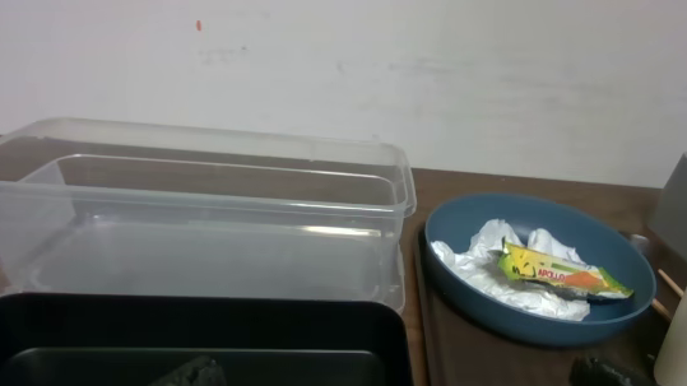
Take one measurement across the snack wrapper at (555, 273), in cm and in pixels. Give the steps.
Actual size ≈ 12.4 cm
Edges: (500, 258), (632, 294)
Size in pixels = √((632 − 500)² + (294 − 258)²) = 137 px
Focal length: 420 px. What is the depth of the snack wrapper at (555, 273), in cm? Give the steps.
Depth = focal length × actual size / size in pixels = 420 × 12.4 / 137 = 38.0 cm
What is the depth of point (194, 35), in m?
0.52
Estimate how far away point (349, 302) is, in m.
0.30
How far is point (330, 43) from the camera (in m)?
0.53
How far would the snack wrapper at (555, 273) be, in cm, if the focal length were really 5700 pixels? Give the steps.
Depth = focal length × actual size / size in pixels = 5700 × 12.4 / 137 = 515.9 cm
